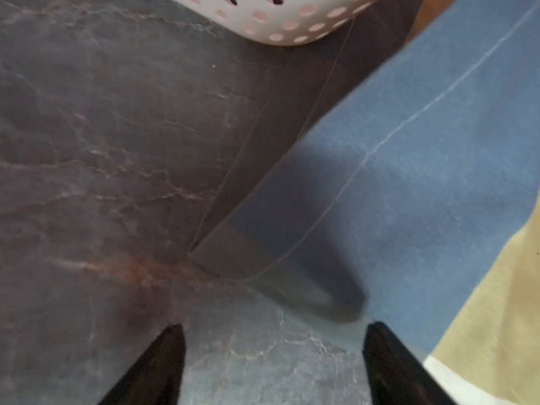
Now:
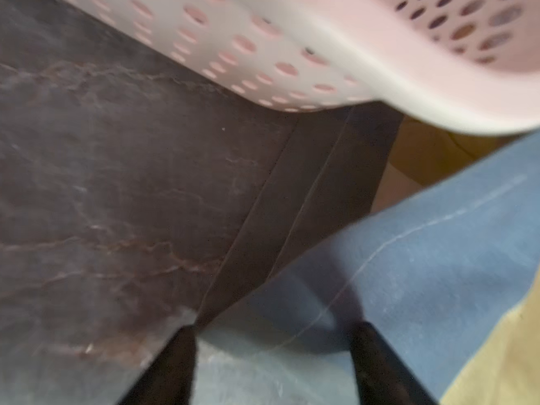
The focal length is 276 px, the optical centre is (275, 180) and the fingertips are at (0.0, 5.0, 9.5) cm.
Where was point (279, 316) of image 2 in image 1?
[263, 236]
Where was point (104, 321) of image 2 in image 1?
[105, 240]
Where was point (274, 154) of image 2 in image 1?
[265, 92]
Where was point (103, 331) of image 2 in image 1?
[104, 250]
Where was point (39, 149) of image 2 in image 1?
[41, 79]
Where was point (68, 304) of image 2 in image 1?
[70, 221]
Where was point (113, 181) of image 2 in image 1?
[110, 111]
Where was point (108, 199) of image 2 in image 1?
[106, 127]
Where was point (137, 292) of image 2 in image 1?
[136, 215]
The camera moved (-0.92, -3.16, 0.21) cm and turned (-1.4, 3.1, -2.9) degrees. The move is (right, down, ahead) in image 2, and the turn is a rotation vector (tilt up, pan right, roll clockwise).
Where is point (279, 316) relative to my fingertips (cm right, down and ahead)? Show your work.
Match in image 1: (263, 236)
Lens distortion: small
With the camera's turn undone = (263, 236) rotated by (1.4, -3.1, 2.9) degrees = (245, 228)
Parallax in y = 228 - 316 = -88 px
Pixels from centre = 228 - 180 = 48 px
Depth = (focal length * move down - pixels from centre * move ahead) / parallax = (276 * (-3.16) - 48 * 0.21) / (-88) = (-872.16 - 10.08) / (-88) = -882.24 / (-88) = 10.0 cm
Right of the camera: about 0.1 cm
Down from the camera: about 4.6 cm
Offset = (right, down, depth) - fingertips = (0.1, 4.6, 10.0) - (0.0, 5.0, 9.5) = (0.1, -0.4, 0.5) cm
Is that point where the fingertips would close? maybe
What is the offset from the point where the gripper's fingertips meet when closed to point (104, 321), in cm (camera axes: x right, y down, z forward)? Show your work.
Match in image 1: (105, 240)
Lens distortion: small
With the camera's turn undone = (105, 240) rotated by (1.4, -3.1, 2.9) degrees = (82, 226)
Parallax in y = 226 - 321 = -95 px
Pixels from centre = 226 - 180 = 46 px
Depth = (focal length * move down - pixels from centre * move ahead) / parallax = (276 * (-3.16) - 46 * 0.21) / (-95) = (-872.16 - 9.66) / (-95) = -881.82 / (-95) = 9.3 cm
Right of the camera: about -5.8 cm
Down from the camera: about 4.4 cm
Offset = (right, down, depth) - fingertips = (-5.8, 4.4, 9.3) - (0.0, 5.0, 9.5) = (-5.8, -0.6, -0.2) cm
Is that point where the fingertips would close? no
